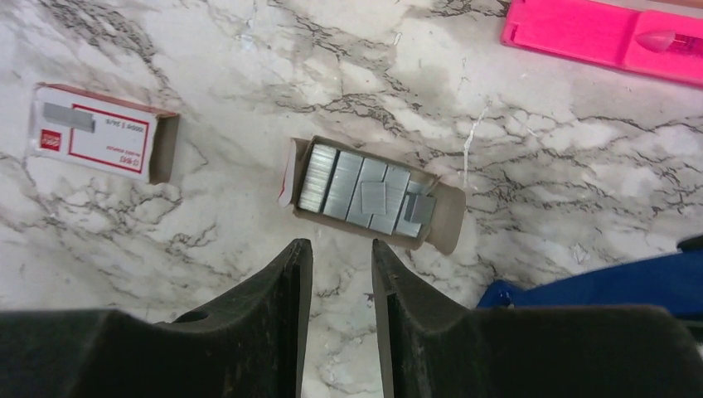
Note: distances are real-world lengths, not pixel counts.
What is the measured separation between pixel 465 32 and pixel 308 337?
186 millimetres

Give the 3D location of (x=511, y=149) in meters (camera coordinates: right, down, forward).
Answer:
(0.081, -0.026, 0.183)

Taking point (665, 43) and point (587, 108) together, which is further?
point (587, 108)

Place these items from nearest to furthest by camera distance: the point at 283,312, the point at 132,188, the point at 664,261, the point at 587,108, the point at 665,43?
the point at 283,312 → the point at 664,261 → the point at 665,43 → the point at 587,108 → the point at 132,188

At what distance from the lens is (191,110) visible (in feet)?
0.634

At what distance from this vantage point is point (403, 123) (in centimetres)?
18.5

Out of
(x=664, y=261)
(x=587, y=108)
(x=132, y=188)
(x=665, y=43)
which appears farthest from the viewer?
(x=132, y=188)

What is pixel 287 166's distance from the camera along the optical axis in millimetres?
179

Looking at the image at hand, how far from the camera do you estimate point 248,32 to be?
0.183 metres

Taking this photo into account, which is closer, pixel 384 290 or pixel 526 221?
pixel 384 290

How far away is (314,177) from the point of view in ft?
0.612

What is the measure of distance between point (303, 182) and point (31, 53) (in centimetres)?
16.6

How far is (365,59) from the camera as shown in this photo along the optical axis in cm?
18.1

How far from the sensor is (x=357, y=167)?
0.606 feet

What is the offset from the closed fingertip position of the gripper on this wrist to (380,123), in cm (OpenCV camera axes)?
(1.9, -5.9, 3.7)

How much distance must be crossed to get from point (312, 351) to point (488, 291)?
107 mm

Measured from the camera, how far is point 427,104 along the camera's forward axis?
18.3 centimetres

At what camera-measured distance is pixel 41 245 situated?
0.215 m

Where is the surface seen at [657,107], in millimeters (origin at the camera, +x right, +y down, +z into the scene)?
(149, -46, 174)

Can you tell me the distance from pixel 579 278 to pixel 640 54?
0.352 feet

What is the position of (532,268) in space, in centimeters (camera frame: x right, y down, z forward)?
(9.7, 3.6, 19.3)

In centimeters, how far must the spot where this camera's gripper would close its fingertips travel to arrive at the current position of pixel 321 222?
4.5

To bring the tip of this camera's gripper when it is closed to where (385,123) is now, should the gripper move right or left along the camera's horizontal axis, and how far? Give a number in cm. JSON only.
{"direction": "right", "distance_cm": 2.2}

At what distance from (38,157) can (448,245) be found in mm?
238

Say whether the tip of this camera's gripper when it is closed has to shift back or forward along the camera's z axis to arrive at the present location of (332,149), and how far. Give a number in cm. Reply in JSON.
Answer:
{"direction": "forward", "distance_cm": 3.5}

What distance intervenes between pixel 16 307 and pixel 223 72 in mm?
200

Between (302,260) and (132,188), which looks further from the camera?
(132,188)
